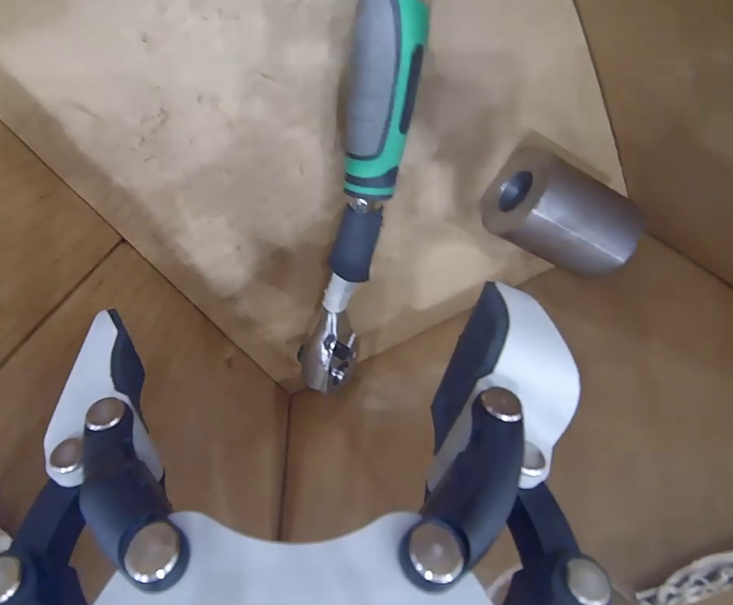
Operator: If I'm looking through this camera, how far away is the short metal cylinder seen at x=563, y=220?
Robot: 6.3 in
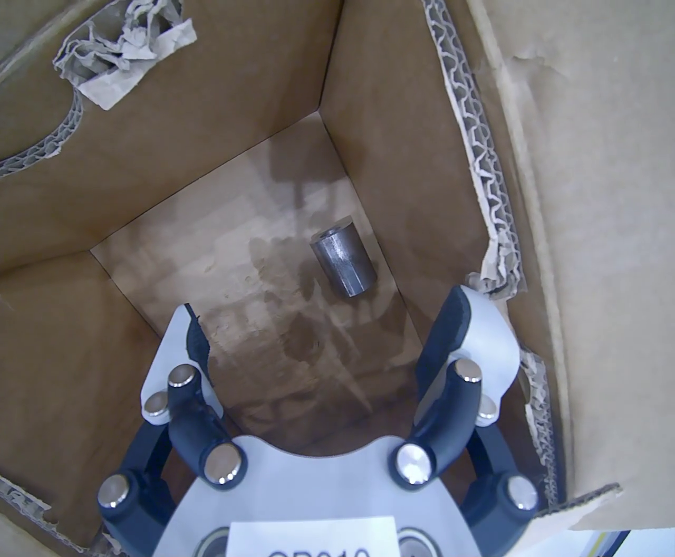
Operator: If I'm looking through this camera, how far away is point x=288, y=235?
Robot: 8.7 in
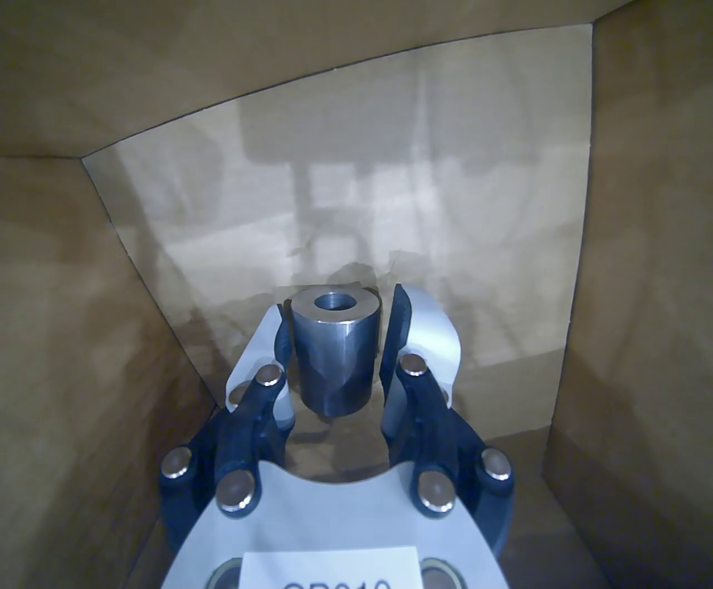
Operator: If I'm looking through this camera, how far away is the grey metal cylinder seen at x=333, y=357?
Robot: 4.2 in
